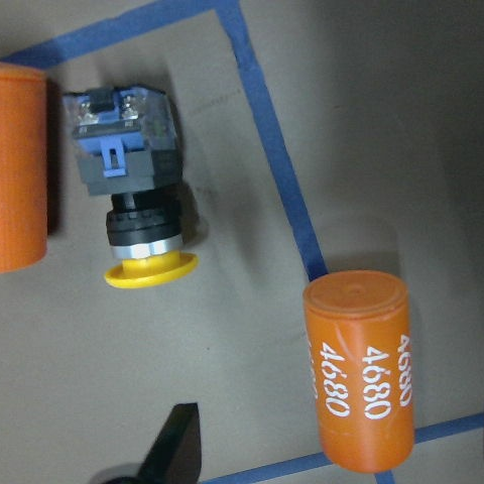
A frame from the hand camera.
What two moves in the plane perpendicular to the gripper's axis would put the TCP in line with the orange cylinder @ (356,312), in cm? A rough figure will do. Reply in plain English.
Aligning the claw with the orange cylinder @ (356,312) in the gripper's own frame takes 1 cm right and 3 cm up.

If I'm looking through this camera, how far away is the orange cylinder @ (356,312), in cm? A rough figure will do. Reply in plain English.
By my estimate, the orange cylinder @ (356,312) is 19 cm from the camera.

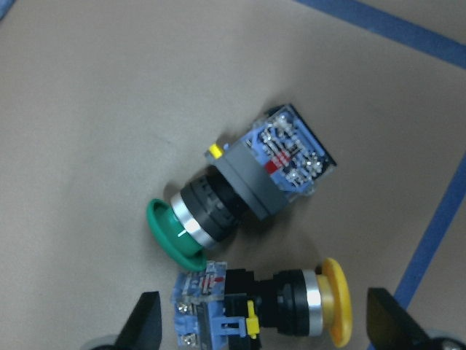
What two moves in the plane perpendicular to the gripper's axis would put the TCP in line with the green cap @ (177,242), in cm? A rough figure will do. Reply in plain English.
Aligning the claw with the green cap @ (177,242) in the gripper's own frame takes 4 cm left and 3 cm up.

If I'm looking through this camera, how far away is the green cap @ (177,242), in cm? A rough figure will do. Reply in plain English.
By my estimate, the green cap @ (177,242) is 15 cm from the camera.

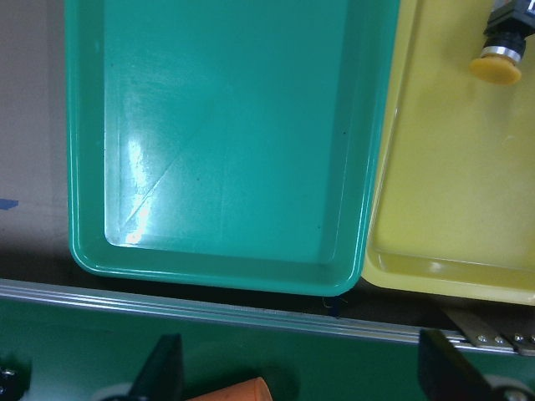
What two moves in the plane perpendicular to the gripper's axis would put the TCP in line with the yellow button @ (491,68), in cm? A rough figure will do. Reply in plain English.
Aligning the claw with the yellow button @ (491,68) in the gripper's own frame takes 16 cm right and 14 cm up.

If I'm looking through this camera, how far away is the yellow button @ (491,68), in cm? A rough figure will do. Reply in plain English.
By my estimate, the yellow button @ (491,68) is 29 cm from the camera.

